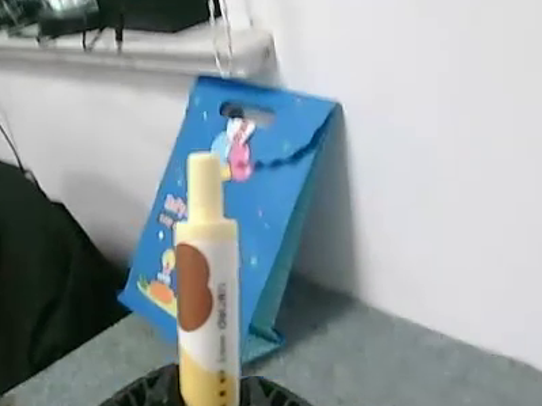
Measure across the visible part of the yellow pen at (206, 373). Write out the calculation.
Real size ~ 1.2 cm
Edge pixels: (180, 374), (239, 372)
Size in the image = sqrt((239 - 180)**2 + (374 - 372)**2) = 59 px
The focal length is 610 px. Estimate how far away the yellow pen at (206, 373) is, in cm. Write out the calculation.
Distance = focal length * real size / size in the image = 610 * 1.2 / 59 = 12.4 cm
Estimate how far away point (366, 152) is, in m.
0.537
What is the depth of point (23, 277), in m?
0.766
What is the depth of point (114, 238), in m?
1.030
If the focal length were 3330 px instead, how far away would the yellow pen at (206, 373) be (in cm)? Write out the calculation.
Distance = focal length * real size / size in the image = 3330 * 1.2 / 59 = 67.7 cm
